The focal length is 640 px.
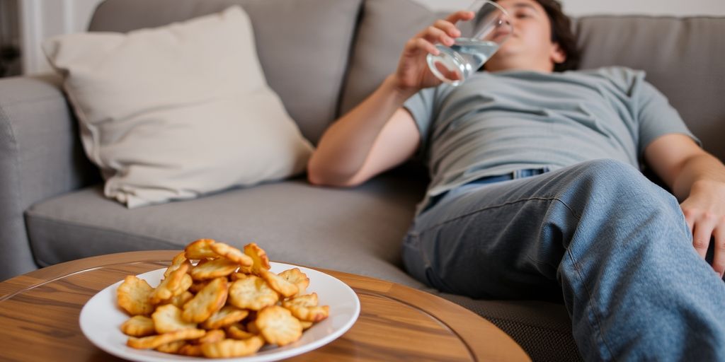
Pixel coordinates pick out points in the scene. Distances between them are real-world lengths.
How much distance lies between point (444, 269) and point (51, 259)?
90cm

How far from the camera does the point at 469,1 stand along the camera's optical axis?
2201mm

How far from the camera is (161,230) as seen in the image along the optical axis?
1.32m

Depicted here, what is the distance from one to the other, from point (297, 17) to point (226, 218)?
74 centimetres

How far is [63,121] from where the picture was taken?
1.57 m

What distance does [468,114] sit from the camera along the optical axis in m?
1.44

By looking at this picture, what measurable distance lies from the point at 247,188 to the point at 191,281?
1004 mm

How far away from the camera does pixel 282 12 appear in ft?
6.11

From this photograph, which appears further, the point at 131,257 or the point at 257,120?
the point at 257,120

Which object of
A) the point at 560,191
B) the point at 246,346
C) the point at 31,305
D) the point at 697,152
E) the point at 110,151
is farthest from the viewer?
the point at 110,151

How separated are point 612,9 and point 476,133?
1001mm

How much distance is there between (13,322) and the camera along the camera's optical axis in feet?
2.23

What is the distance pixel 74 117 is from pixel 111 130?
0.15 metres

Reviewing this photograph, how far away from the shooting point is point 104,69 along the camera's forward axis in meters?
1.54

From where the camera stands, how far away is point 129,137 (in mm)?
1530

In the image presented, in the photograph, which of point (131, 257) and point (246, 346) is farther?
point (131, 257)

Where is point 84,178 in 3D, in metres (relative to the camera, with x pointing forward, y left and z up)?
(1.68, 0.73, 0.01)

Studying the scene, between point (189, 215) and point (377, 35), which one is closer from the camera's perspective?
point (189, 215)

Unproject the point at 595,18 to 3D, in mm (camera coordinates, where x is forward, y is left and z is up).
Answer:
(1656, -606, 422)

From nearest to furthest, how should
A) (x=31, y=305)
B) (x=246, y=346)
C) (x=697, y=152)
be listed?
1. (x=246, y=346)
2. (x=31, y=305)
3. (x=697, y=152)

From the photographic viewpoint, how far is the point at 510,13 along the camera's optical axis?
147 centimetres

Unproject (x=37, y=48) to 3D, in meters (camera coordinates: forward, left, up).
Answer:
(2.99, 1.52, 0.62)

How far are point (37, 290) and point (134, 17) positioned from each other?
4.49 ft
